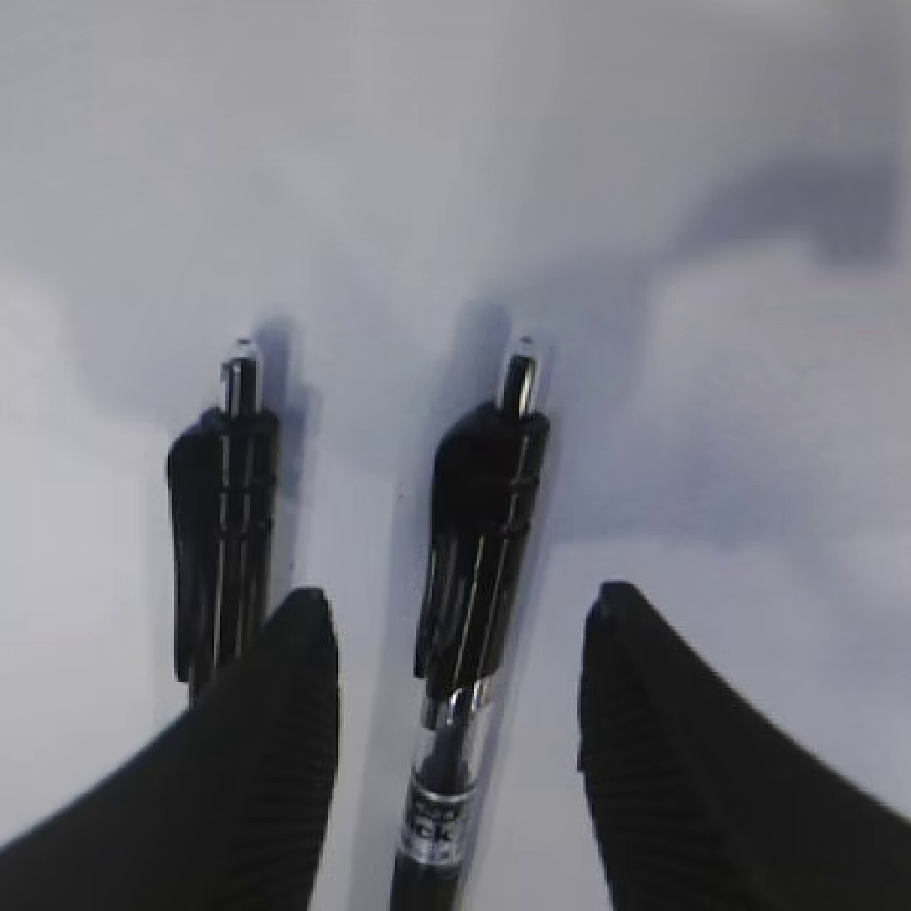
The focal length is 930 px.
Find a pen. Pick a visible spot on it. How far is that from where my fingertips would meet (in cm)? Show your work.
Where the fingertips would meet: at (453, 612), depth: about 12.1 cm
Pen: at (489, 457), depth: about 13.5 cm
Ahead = object depth - fingertip depth = 13.5 - 12.1 = 1.4 cm
Right of the fingertips: about 0.5 cm
Down from the fingertips: about -1.9 cm
Distance = sqrt(ahead^2 + right^2 + down^2) = sqrt(1.4^2 + 0.5^2 + (-1.9)^2) = 2.4 cm
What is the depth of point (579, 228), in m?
0.132
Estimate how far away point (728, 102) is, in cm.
12.5
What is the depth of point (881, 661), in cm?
15.7
